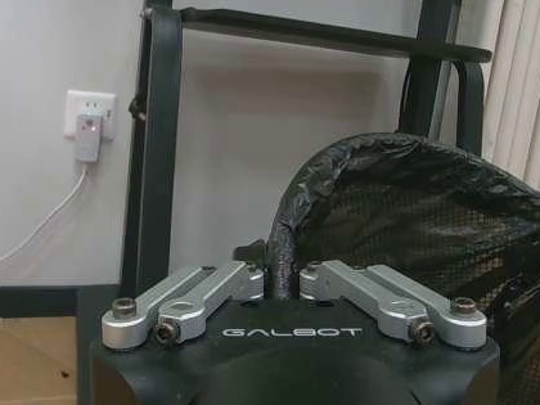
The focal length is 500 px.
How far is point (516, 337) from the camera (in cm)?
28.0
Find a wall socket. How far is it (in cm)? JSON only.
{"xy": [81, 103], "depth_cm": 89.1}
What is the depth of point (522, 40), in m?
0.953
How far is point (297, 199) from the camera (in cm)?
20.4
